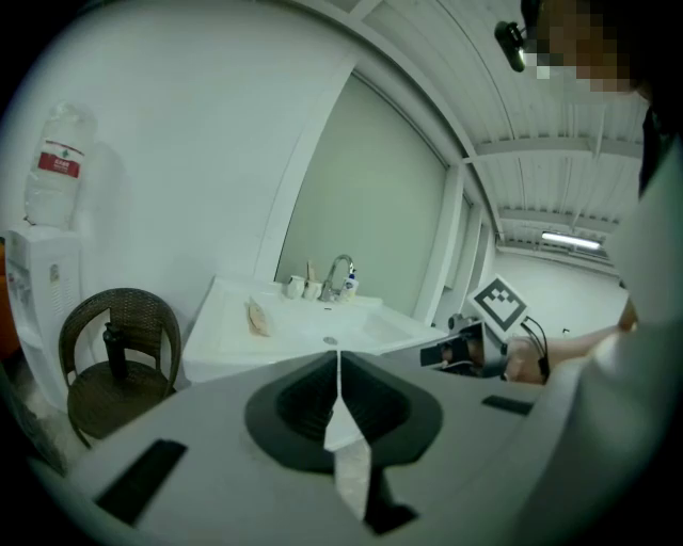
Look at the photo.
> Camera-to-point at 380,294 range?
133.2 cm
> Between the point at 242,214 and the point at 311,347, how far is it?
61.0 cm
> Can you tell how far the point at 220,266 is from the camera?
58.1 cm
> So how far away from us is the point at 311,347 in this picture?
59.7 cm
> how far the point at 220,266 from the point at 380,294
114.3 cm
